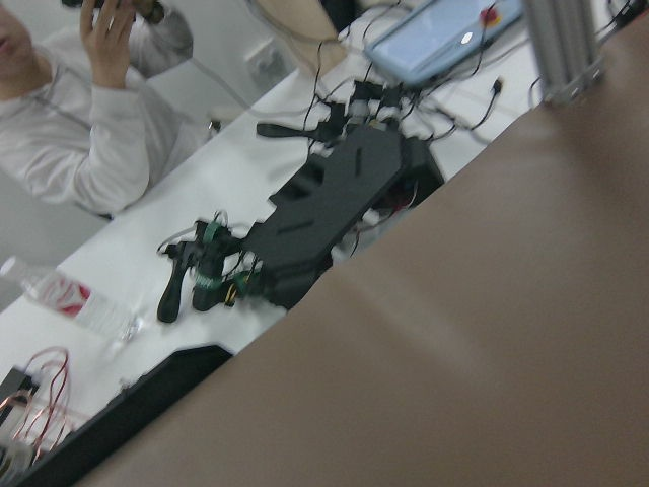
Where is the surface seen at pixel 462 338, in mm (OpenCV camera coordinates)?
(116, 78, 398)

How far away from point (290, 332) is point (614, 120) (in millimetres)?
372

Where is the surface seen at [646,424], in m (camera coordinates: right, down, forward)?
(0.211, 0.117, 0.308)

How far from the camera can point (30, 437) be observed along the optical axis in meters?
0.743

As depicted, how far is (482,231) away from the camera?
0.443m

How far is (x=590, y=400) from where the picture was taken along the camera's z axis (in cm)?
33.0

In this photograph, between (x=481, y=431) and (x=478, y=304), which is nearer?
(x=481, y=431)

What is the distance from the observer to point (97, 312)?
740 mm

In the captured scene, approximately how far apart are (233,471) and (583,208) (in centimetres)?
39.1

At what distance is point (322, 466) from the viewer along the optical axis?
396mm

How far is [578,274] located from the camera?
0.379 metres

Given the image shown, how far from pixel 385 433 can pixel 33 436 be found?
24.97 inches

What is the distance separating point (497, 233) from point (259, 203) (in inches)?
19.15

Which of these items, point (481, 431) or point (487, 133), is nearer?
point (481, 431)

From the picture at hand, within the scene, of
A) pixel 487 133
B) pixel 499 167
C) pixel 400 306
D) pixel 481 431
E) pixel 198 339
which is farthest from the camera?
pixel 198 339

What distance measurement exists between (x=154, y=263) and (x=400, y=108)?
1.705 ft

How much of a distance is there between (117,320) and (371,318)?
1.618ft

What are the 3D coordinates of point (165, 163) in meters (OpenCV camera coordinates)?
(-0.374, -0.194, 1.109)

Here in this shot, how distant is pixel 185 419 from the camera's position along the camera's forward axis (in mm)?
496

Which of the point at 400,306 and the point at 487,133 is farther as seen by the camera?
the point at 487,133

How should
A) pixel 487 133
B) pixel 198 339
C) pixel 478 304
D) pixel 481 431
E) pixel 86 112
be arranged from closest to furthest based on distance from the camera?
pixel 481 431, pixel 478 304, pixel 487 133, pixel 198 339, pixel 86 112

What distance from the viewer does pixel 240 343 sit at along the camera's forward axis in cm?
66.6

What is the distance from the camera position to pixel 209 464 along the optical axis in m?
0.451
